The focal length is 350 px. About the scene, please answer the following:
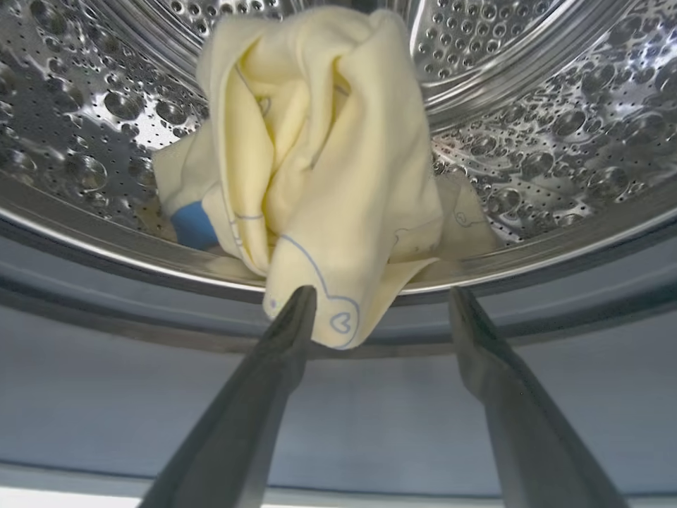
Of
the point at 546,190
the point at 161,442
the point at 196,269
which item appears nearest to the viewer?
the point at 161,442

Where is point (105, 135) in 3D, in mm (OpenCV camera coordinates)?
(-176, -90, 279)

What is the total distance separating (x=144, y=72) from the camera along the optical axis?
0.323 m

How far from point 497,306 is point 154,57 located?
371 mm

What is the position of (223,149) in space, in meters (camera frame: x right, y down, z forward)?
(-0.047, -0.043, 0.149)

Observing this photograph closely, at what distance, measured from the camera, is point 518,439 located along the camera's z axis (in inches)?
2.57

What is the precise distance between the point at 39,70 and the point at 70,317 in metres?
0.216

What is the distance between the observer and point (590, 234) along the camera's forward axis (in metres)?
0.127

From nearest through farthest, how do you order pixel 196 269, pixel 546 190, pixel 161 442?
pixel 161 442
pixel 196 269
pixel 546 190

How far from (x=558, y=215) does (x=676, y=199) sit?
161mm

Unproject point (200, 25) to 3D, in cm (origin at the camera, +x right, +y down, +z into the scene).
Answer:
(-13.0, -21.7, 33.5)

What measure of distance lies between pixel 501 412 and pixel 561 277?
0.083 metres

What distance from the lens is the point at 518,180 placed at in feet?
0.948

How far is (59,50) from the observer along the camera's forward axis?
26.8cm

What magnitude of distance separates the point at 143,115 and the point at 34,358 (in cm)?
24.1

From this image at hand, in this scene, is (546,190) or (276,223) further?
(546,190)

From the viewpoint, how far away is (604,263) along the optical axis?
0.119 m

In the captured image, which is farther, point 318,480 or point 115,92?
point 115,92

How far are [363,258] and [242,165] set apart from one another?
68 millimetres

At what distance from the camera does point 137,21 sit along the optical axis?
0.322m

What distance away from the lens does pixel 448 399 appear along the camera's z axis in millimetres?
135

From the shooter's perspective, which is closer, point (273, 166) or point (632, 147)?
point (273, 166)

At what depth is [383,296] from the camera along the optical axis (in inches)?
6.35
